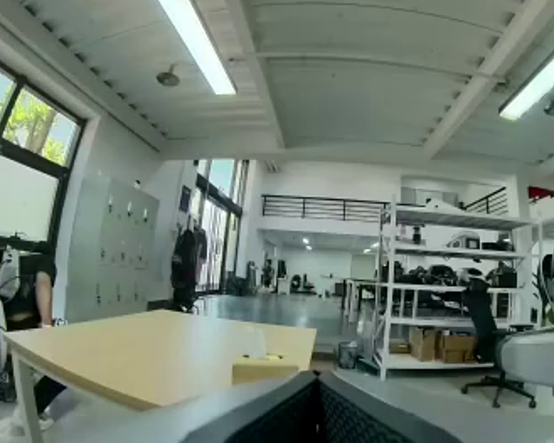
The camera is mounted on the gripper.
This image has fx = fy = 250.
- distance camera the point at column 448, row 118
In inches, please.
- 82.9 inches
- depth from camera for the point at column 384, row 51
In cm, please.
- 167.8 centimeters
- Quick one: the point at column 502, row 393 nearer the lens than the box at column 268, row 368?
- nope
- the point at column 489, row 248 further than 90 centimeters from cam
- yep
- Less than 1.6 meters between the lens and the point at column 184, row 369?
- yep
